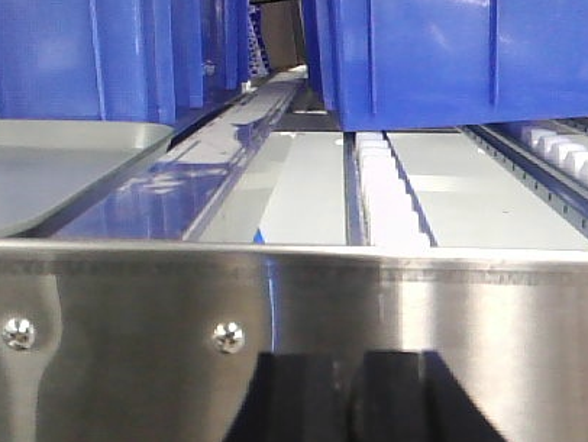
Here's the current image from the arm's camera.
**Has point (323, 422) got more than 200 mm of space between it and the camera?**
No.

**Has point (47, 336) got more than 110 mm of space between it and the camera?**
Yes.

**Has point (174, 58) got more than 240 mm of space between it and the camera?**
Yes.

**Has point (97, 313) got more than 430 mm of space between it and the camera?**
No.

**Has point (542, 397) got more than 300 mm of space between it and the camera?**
No.

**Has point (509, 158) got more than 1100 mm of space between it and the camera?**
No.

